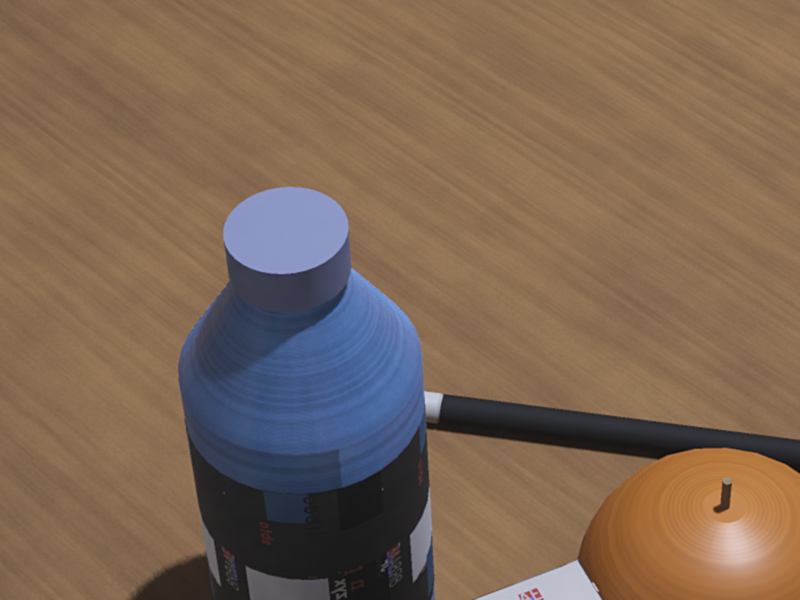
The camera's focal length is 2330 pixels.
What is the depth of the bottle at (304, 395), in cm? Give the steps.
True span ≈ 6.0 cm
Edges: (182, 402), (423, 390)
Span in pixels = √((423 - 182)² + (402 - 390)²) = 241 px
Depth = focal length × true span / span in pixels = 2330 × 6.0 / 241 = 58.0 cm
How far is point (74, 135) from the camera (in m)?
0.81
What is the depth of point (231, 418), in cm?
57.1
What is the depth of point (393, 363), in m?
0.58
